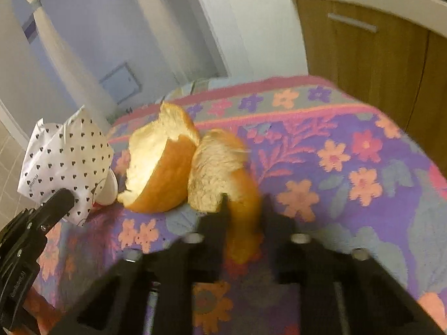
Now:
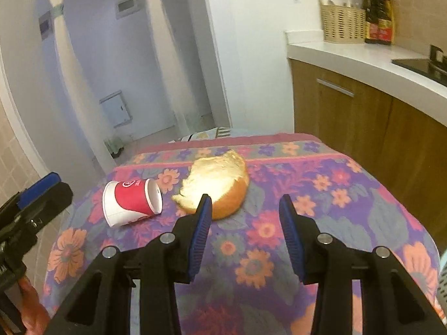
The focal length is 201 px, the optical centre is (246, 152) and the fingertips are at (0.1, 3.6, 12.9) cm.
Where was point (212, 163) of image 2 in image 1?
[151, 132]
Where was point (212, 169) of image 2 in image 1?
[155, 142]
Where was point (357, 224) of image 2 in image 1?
[390, 241]
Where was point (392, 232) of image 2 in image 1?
[442, 259]
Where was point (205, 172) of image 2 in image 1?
[147, 149]
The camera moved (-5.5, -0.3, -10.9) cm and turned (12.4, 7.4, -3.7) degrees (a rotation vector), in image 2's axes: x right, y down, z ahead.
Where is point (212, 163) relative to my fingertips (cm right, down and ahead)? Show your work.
In image 1: (151, 132)
Lens distortion: small
Without the rotation = (151, 132) rotated by (-12.4, -7.4, 3.7) degrees = (117, 168)
Parallax in x = 117 - 212 = -95 px
Pixels from centre = 117 - 246 = -129 px
Depth = (focal length * move right - pixels from centre * move ahead) / parallax = (201 * (-5.5) - (-129) * (-10.9)) / (-95) = (-1105.5 - 1406.1) / (-95) = -2511.6 / (-95) = 26.4 cm
Right of the camera = (x - centre x) * depth / focal length = (212 - 246) * 26.4 / 201 = -4.5 cm
Down from the camera = (y - centre y) * depth / focal length = (163 - 152) * 26.4 / 201 = 1.4 cm
Offset = (right, down, depth) - fingertips = (-4.5, 1.4, 26.4) - (0.1, 3.6, 12.9) = (-4.6, -2.2, 13.5) cm
Between the fingers? no
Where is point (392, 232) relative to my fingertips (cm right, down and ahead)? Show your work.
In image 1: (442, 259)
Lens distortion: too large to triangulate
Depth ~ 17.2 cm
Right of the camera ~ 16.9 cm
Down from the camera ~ 9.3 cm
Offset = (right, down, depth) - fingertips = (16.9, 9.3, 17.2) - (0.1, 3.6, 12.9) = (16.8, 5.7, 4.3) cm
Between the fingers? no
